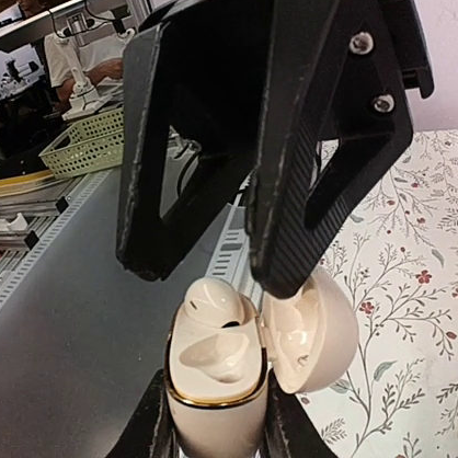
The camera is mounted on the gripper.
Is the charging case located at x=304, y=336 to the left or right of the gripper in the image?
Right
Is the earbud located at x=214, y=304 inside the sphere of radius 10mm centered on the gripper fingertips? (yes/no)
No
Which vertical direction in the frame moves the gripper away from the charging case located at x=304, y=336?
Down
